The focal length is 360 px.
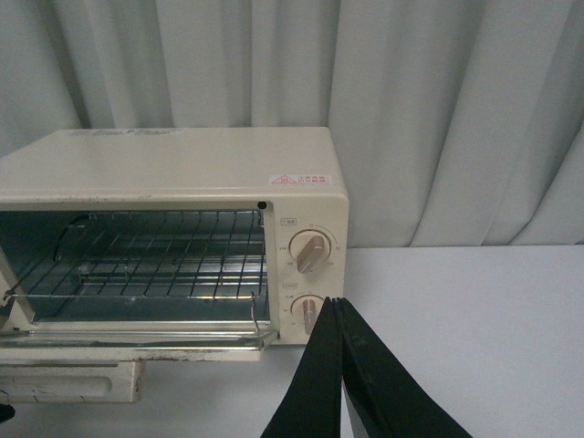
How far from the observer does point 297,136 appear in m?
0.426

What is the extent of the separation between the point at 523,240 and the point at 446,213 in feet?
0.505

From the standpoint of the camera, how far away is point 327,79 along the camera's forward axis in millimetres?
445

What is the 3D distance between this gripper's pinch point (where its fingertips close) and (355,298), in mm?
401

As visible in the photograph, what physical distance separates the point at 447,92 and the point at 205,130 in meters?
0.305

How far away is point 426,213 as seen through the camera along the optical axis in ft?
1.760

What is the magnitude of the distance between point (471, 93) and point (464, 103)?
1.3 cm

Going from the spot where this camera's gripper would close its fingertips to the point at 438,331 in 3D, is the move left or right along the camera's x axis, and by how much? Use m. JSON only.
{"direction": "right", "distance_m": 0.169}

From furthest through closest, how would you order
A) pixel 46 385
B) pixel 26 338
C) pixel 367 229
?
pixel 367 229 > pixel 26 338 > pixel 46 385

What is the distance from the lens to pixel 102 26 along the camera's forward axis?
394 mm

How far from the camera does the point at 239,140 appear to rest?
41.6 centimetres

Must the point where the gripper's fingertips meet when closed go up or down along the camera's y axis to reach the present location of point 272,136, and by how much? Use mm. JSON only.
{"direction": "up", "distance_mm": 125}

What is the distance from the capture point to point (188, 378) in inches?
14.99

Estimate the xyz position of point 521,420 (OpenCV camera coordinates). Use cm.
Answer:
(21.9, 18.9, 34.5)

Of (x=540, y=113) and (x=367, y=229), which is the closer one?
(x=540, y=113)

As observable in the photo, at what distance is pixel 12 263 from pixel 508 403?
508mm

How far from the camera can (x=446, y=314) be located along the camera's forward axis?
46.3 cm

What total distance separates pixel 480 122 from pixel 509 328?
0.839ft

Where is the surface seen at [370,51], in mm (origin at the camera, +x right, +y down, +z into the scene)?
(88, -196, 413)

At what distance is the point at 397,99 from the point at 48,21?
419mm

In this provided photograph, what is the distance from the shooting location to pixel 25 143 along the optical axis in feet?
1.556

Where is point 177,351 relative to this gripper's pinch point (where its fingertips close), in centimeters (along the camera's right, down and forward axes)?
(-7.9, 5.7, 12.4)

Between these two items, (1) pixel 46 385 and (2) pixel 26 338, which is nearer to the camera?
(1) pixel 46 385

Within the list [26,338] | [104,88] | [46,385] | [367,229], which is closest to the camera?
[46,385]

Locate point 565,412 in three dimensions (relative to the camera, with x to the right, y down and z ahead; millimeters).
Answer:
(265, 184, 351)

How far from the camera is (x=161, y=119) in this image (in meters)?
0.472
